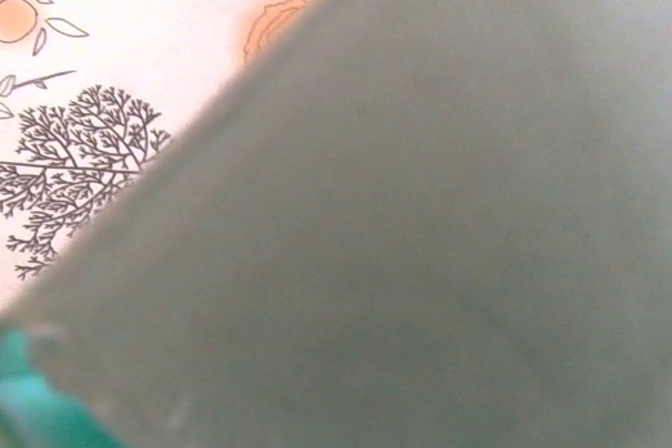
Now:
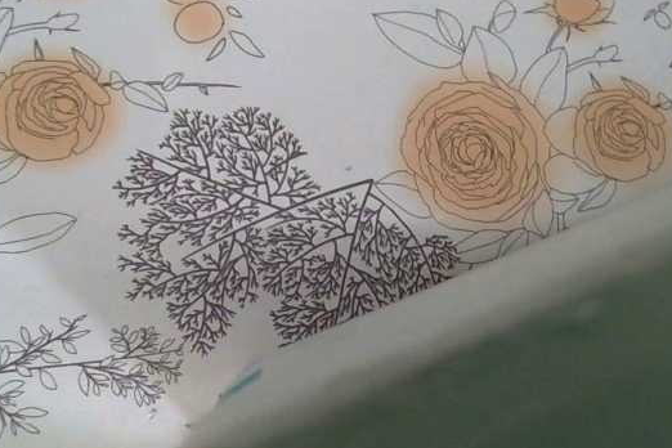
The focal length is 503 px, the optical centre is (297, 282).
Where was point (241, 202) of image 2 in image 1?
[114, 179]
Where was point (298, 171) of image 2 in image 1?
[157, 133]
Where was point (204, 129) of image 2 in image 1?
[54, 122]
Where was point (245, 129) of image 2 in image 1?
[94, 109]
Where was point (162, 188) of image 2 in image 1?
[34, 190]
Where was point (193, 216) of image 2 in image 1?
[73, 207]
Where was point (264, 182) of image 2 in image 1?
[129, 153]
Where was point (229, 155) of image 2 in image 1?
[87, 138]
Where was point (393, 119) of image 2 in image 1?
[230, 56]
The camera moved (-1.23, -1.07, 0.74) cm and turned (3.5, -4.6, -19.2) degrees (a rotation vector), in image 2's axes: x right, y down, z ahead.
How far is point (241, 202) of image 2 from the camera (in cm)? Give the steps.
Match in image 1: (114, 179)
Lens distortion: small
Without the rotation = (114, 179) rotated by (-3.5, 4.6, 19.2) degrees = (197, 166)
Disparity in x = 197 - 241 = -44 px
Pixels from centre = 197 - 297 = -100 px
Depth = (focal length * move right - pixels from centre * move ahead) / disparity = (503 * (-1.23) - (-100) * 0.74) / (-44) = (-618.69 - (-74)) / (-44) = -544.69 / (-44) = 12.4 cm
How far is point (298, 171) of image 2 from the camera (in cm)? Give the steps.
Match in image 1: (157, 133)
Lens distortion: small
Without the rotation = (157, 133) rotated by (-3.5, 4.6, 19.2) degrees = (251, 138)
Disparity in x = 251 - 298 = -47 px
Pixels from centre = 251 - 297 = -46 px
Depth = (focal length * move right - pixels from centre * move ahead) / disparity = (503 * (-1.23) - (-46) * 0.74) / (-47) = (-618.69 - (-34.04)) / (-47) = -584.65 / (-47) = 12.4 cm
